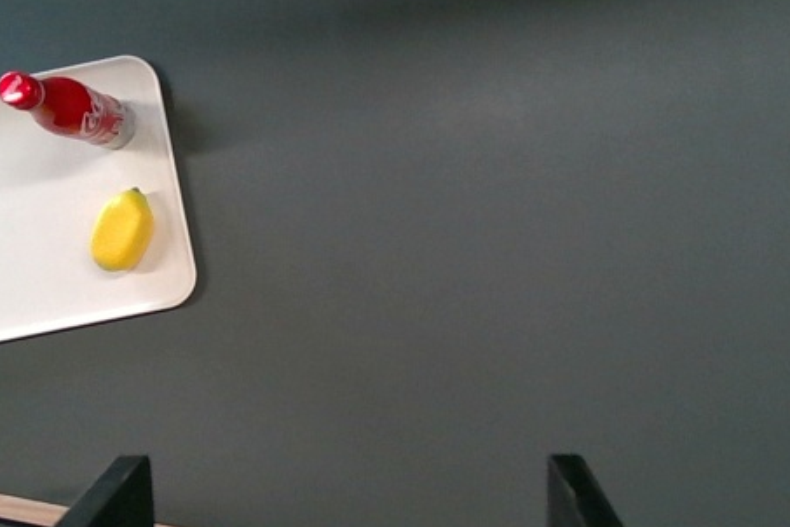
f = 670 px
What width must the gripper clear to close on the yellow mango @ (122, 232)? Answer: approximately 5.4cm
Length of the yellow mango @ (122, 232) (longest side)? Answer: approximately 8.1cm
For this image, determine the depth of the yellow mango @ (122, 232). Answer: approximately 64.8cm
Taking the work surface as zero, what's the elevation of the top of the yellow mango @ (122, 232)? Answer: approximately 5.5cm
